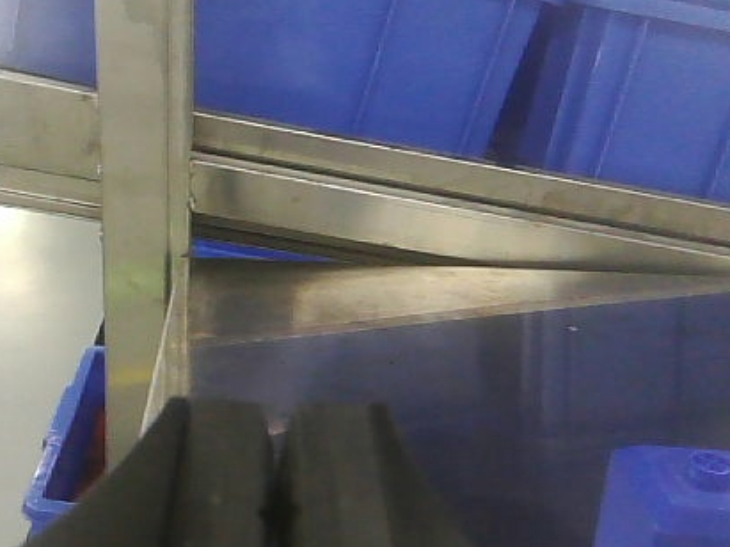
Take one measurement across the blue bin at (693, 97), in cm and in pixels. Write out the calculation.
Real size ≈ 14.5 cm
Opposite edges: (676, 191), (710, 10)
Size in the image = √((710 − 676)² + (191 − 10)²) = 184 px
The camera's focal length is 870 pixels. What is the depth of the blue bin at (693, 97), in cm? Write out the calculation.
Depth = focal length × real size / size in the image = 870 × 14.5 / 184 = 68.6 cm
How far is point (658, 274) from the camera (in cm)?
67.9
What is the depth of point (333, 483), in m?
0.09
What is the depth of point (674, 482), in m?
0.27
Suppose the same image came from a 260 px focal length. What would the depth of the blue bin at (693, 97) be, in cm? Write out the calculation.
Depth = focal length × real size / size in the image = 260 × 14.5 / 184 = 20.5 cm
